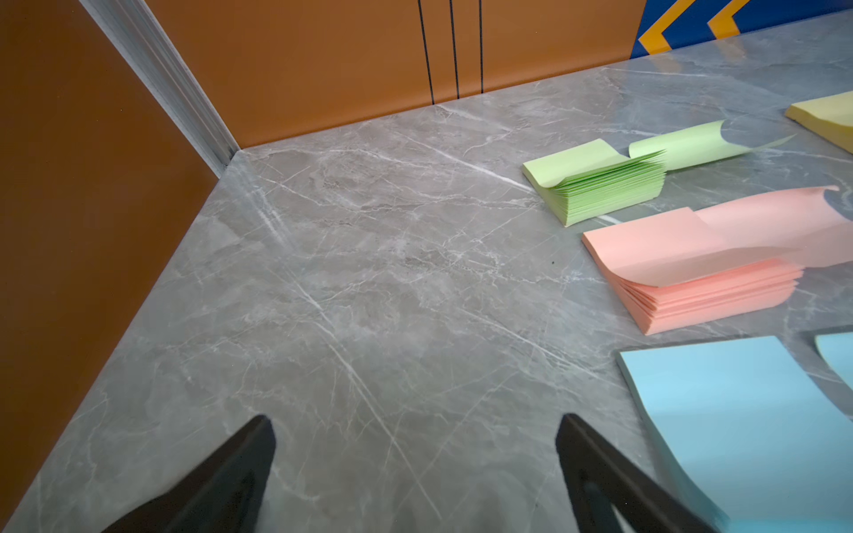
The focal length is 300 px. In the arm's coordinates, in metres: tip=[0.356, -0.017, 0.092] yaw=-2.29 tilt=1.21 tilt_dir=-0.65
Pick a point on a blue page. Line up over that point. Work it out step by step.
Blue page: at (753, 431)
Going straight down, the gripper lands at: (445, 475)
Offset right in the image ≈ 0.140 m
Offset up in the image ≈ 0.009 m
Image right, in the arm's axes = (cos(yaw), sin(yaw)) = (cos(-2.29), sin(-2.29)) = (-0.659, -0.752)
Image up, in the arm's axes = (-sin(yaw), cos(yaw)) = (0.752, -0.659)
Move = offset right × image right + offset up × image up = 0.140 × (-0.659, -0.752) + 0.009 × (0.752, -0.659) = (-0.085, -0.111) m
Goal = tip + move = (0.356, -0.017) + (-0.085, -0.111) = (0.271, -0.128) m
Distance to move = √((-0.085)² + (-0.111)²) = 0.140 m
Already lined up (within 0.02 m)? 0.140 ≥ 0.02, so no
